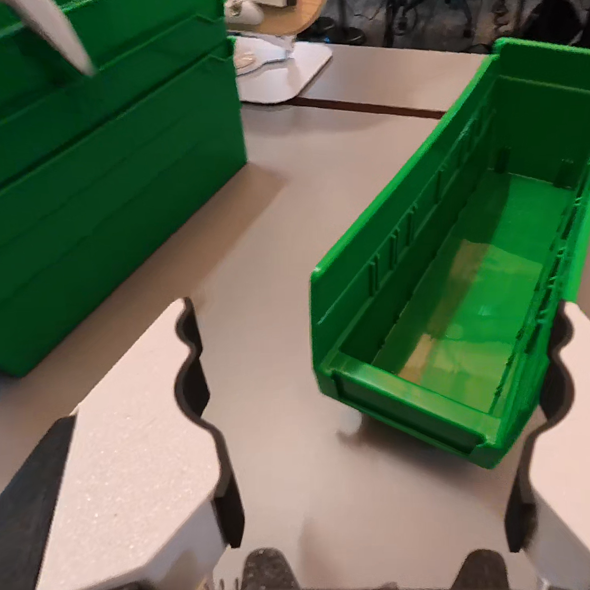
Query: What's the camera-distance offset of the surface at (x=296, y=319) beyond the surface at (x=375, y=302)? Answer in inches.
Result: 2.5 inches
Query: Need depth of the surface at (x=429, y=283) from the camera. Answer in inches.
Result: 11.6 inches
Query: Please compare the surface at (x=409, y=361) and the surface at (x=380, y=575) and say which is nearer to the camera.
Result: the surface at (x=380, y=575)
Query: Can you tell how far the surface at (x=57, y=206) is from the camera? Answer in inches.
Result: 11.2 inches
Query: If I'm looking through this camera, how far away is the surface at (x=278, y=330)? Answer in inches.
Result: 11.6 inches
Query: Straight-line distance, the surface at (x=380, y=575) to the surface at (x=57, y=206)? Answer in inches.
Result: 10.6 inches
